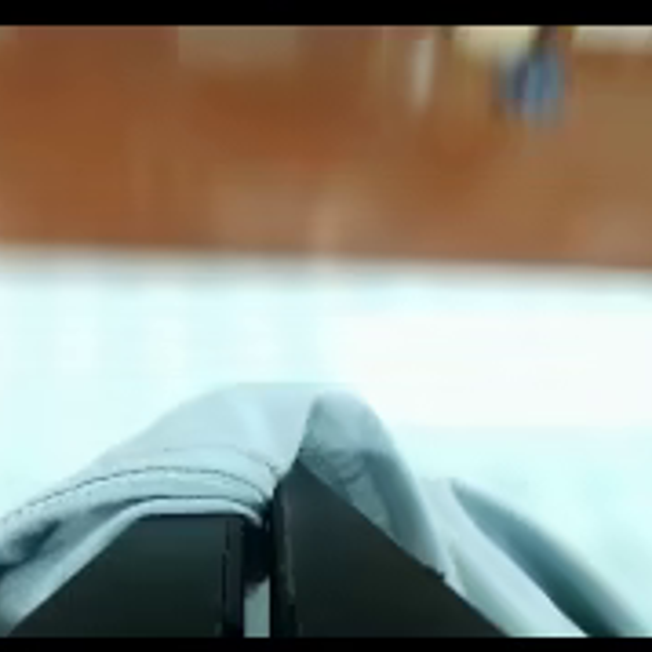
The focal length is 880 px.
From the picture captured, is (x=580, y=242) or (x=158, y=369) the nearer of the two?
(x=158, y=369)

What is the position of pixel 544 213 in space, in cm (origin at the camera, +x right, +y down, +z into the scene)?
(20.9, -10.8, 85.7)

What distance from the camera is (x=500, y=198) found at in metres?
0.85

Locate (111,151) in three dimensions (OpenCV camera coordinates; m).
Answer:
(-0.195, -0.159, 0.789)

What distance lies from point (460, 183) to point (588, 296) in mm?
159

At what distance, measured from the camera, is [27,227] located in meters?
0.73

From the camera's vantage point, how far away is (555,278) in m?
0.84

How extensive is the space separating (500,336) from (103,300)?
345 millimetres

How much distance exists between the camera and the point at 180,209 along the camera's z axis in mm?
801

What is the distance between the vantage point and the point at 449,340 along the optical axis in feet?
2.52

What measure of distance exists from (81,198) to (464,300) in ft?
1.16

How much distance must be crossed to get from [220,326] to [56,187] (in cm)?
20.8

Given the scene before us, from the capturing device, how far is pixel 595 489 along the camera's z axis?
0.70m

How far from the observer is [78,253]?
28.53 inches

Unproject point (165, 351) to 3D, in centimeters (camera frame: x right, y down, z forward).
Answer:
(-12.7, 2.0, 68.8)

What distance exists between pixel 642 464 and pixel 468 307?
0.641ft

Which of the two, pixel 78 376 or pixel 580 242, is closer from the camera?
pixel 78 376

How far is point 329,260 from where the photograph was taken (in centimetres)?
79.1

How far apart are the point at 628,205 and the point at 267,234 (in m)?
0.36

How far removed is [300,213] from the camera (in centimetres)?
81.3
